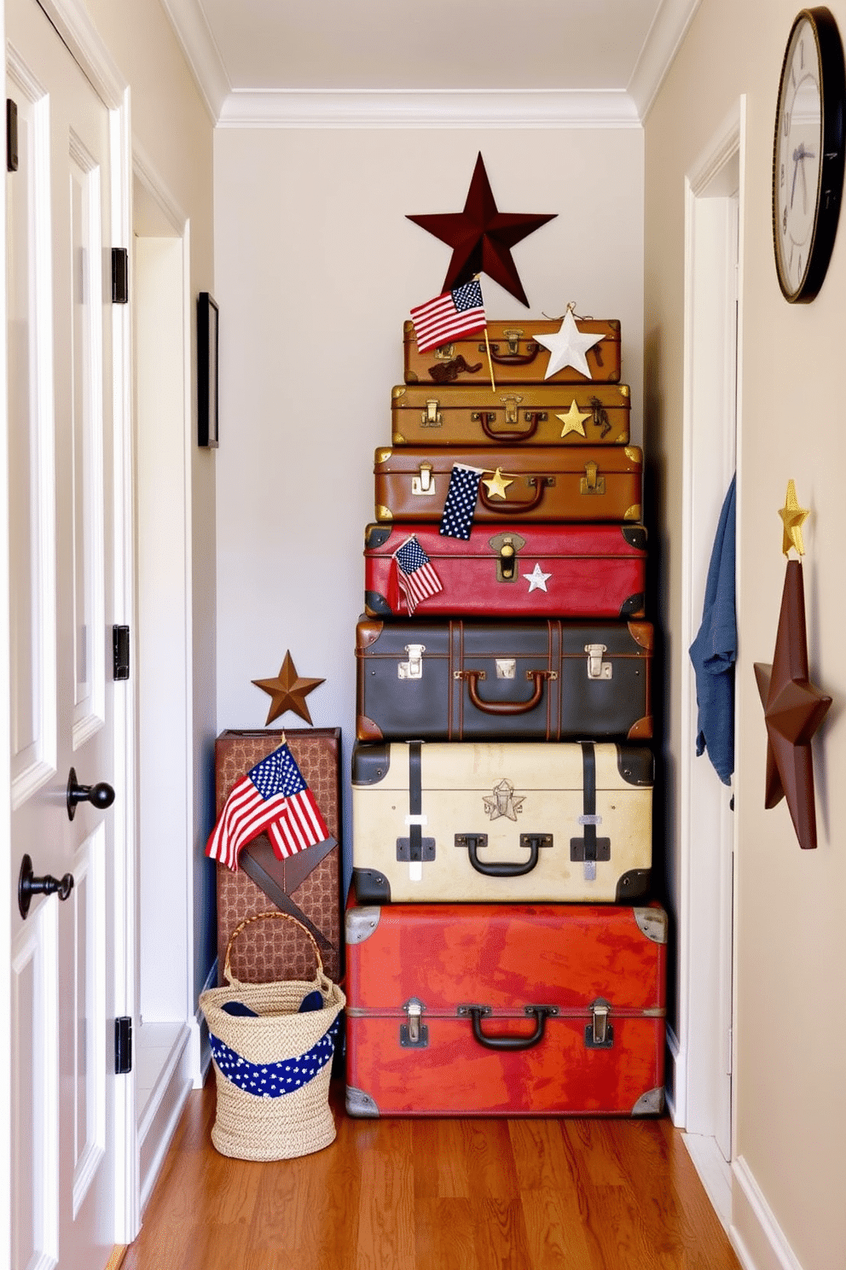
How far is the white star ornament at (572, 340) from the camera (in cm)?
294.3
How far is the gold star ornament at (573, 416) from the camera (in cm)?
294.1
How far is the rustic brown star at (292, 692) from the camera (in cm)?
343.6
